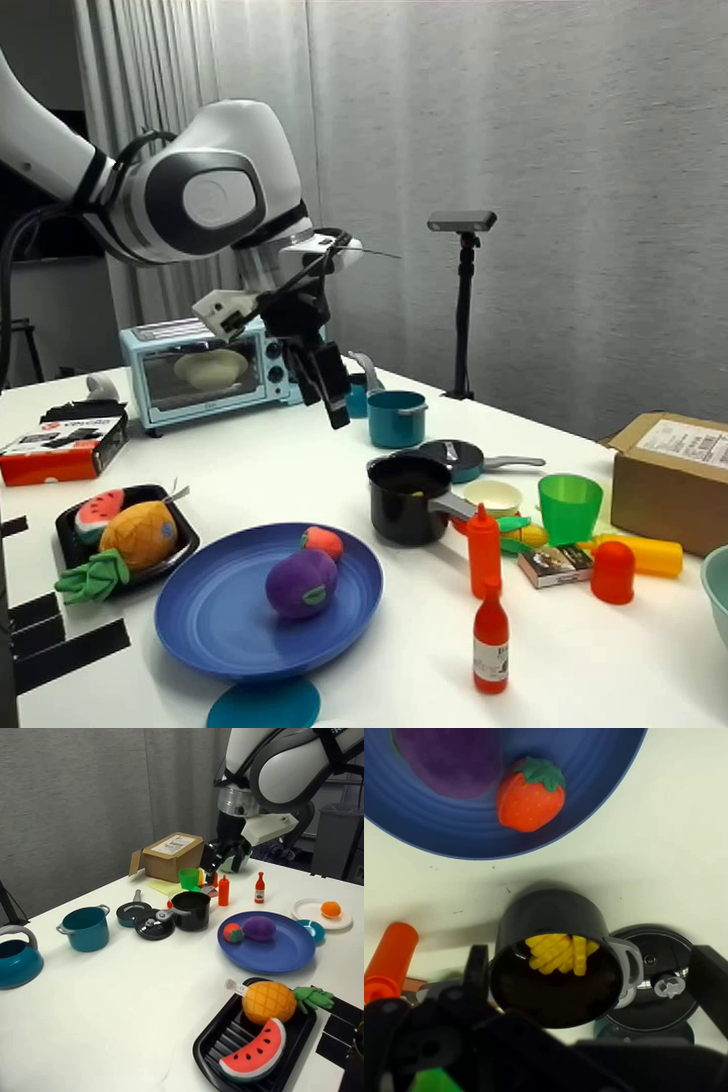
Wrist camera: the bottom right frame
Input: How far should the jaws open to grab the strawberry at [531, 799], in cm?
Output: 4.7 centimeters
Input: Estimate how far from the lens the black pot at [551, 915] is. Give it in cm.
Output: 30.8 centimeters
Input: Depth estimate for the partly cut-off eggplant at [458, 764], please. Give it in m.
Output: 0.299 meters
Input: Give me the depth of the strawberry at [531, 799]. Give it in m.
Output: 0.268 meters
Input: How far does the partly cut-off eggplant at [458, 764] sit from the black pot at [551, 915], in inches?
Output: 5.7 inches
